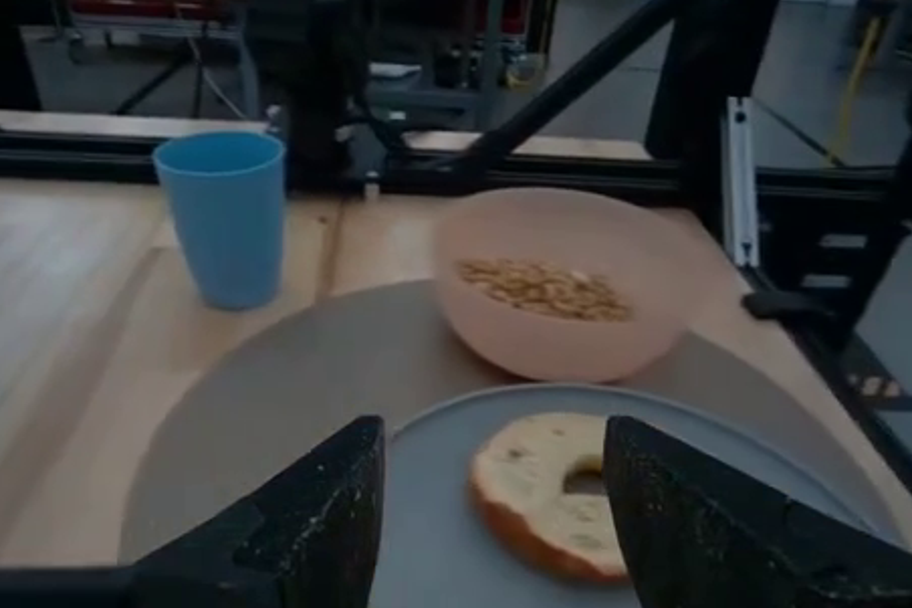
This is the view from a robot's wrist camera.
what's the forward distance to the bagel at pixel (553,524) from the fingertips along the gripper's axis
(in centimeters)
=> approx. 14.2 cm
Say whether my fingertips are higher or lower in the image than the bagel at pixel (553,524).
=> higher
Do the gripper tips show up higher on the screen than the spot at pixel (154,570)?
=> yes
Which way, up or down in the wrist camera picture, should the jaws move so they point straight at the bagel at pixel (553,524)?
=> down
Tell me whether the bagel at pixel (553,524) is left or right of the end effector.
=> right
